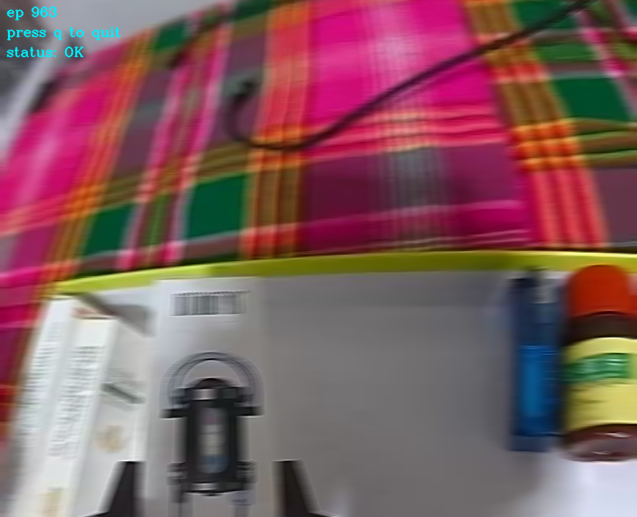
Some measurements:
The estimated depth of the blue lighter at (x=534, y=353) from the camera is 14.8cm.
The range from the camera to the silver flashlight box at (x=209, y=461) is 10.1cm.
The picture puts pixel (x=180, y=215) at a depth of 26.3cm.
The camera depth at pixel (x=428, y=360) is 17.9cm.
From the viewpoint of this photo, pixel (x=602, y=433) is 12.0cm away.
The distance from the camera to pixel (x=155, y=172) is 29.6cm.
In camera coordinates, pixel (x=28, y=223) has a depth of 32.1cm.
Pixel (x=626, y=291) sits 14.2cm from the camera.
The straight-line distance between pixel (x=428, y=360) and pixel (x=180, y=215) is 15.1cm.
